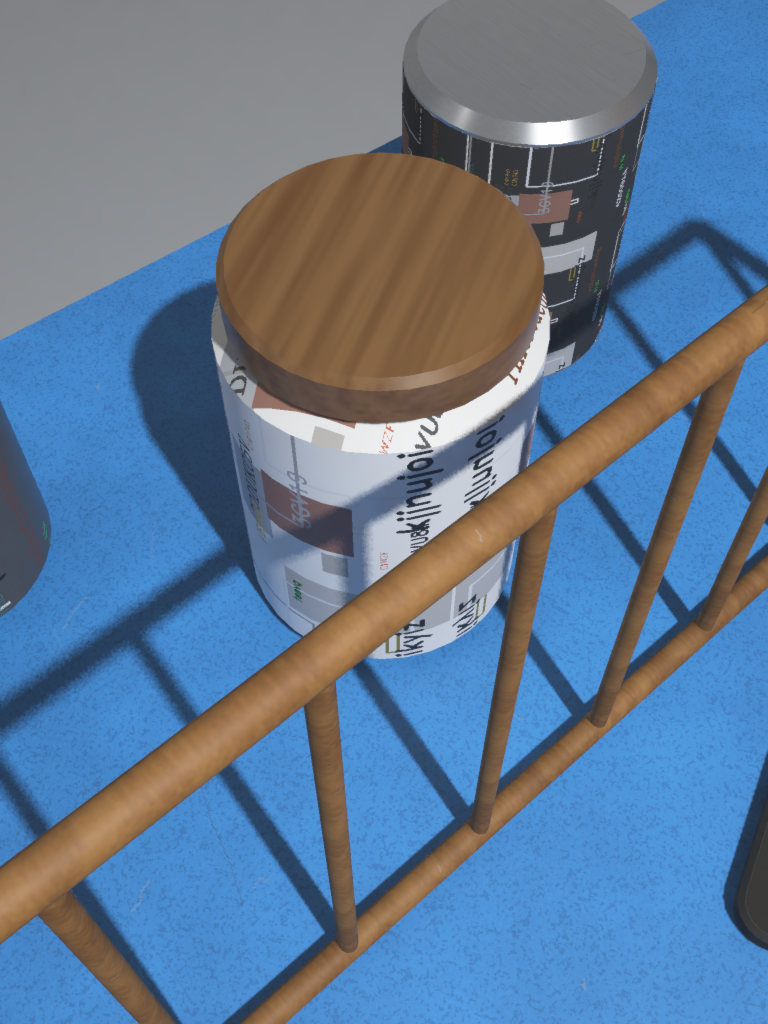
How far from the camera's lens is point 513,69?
336 mm

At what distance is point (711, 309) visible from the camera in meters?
0.434

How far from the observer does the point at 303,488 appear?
283 millimetres

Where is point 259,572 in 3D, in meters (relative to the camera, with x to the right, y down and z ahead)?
(-0.037, 0.018, 0.352)

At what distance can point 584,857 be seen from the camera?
32.3 cm

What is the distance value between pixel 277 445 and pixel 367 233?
0.175 feet

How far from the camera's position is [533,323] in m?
0.267

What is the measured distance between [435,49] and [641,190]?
154 mm

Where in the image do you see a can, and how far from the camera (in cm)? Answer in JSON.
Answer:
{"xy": [540, 132], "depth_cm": 32.4}

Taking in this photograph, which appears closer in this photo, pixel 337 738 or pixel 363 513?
pixel 337 738

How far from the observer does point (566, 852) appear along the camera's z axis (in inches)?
12.75

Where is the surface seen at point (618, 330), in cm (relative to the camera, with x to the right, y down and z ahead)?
(8.5, -6.6, 42.8)

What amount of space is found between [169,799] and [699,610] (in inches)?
9.64

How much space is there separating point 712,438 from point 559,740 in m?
0.137

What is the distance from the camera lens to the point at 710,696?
34.9cm

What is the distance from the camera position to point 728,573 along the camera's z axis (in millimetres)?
324

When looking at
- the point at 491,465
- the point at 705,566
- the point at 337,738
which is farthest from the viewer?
the point at 705,566

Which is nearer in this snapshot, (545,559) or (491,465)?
(545,559)
